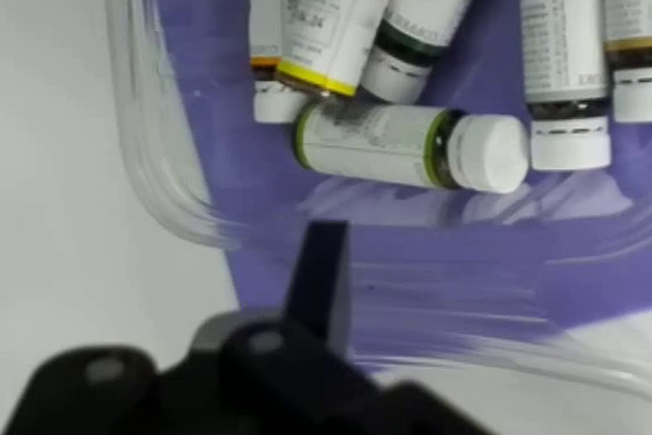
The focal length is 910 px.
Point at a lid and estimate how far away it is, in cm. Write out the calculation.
Location: (487, 152)
Opposite edges: (447, 154), (528, 154)
Size in the image = 528 - 447 = 81 px
Physical size ~ 2.3 cm
Distance from the camera = focal length * physical size / size in the image = 910 * 2.3 / 81 = 25.8 cm
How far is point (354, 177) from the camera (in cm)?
28.5
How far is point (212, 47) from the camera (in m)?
0.338
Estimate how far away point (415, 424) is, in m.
0.093
